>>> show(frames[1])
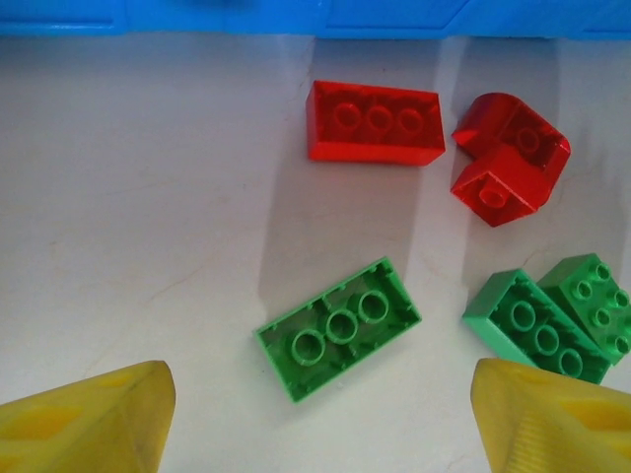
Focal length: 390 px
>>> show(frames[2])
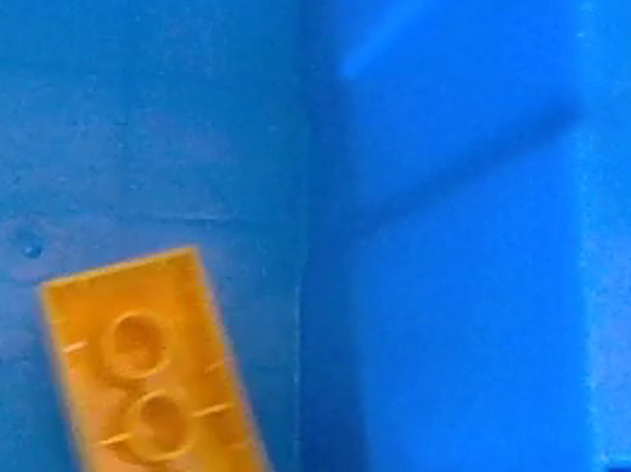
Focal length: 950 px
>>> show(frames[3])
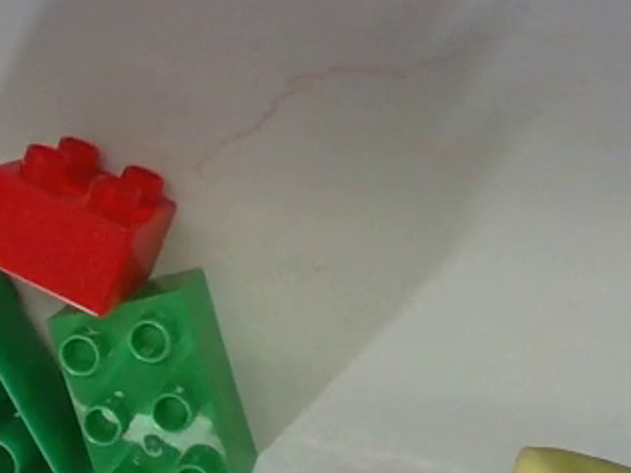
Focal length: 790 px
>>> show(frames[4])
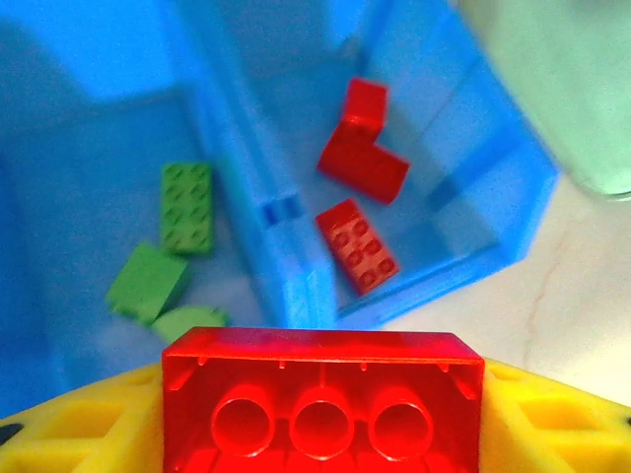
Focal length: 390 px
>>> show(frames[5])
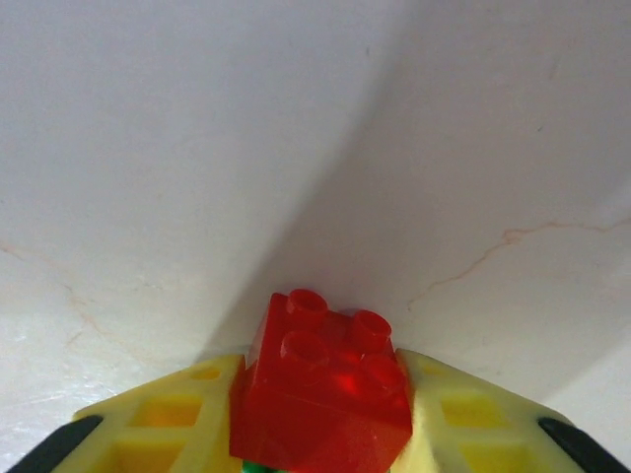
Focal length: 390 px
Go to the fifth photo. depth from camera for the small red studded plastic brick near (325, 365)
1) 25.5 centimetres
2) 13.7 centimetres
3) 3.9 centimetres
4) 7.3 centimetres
4) 7.3 centimetres
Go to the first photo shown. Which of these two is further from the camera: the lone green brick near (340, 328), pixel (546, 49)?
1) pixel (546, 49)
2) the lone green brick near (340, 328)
1) pixel (546, 49)
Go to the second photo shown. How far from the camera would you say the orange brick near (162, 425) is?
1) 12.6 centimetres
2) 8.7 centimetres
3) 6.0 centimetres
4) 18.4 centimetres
4) 18.4 centimetres
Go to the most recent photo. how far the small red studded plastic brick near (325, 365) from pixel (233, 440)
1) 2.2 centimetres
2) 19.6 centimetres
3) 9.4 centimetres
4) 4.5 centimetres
1) 2.2 centimetres
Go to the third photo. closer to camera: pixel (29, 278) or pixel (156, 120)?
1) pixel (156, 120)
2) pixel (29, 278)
2) pixel (29, 278)
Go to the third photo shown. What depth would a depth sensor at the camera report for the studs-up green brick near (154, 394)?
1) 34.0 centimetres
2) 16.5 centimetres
2) 16.5 centimetres
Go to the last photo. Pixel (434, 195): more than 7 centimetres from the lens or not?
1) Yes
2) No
1) Yes
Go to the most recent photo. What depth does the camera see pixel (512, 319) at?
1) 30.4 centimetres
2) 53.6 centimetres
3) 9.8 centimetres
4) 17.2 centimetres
3) 9.8 centimetres
